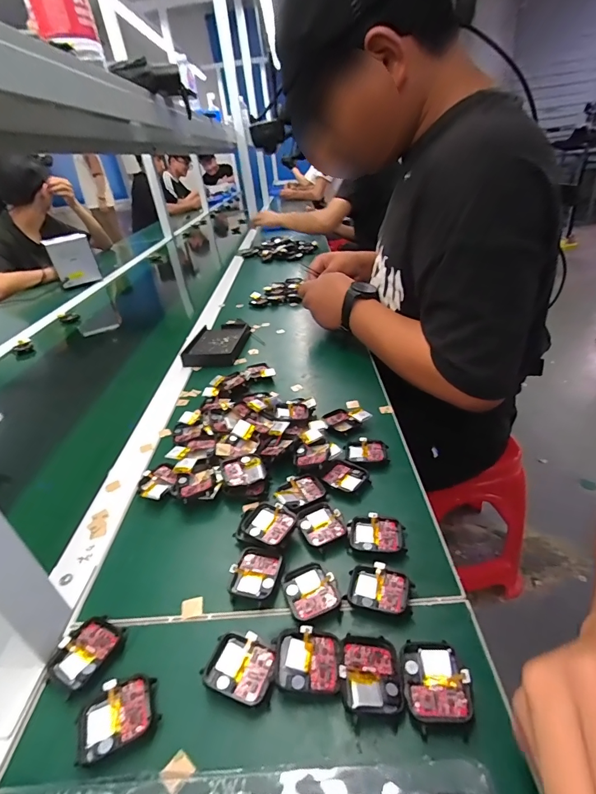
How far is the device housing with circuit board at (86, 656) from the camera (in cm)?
27.5
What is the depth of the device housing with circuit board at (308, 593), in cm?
29.7
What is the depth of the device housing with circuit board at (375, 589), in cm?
29.3
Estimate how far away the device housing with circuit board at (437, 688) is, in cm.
23.8
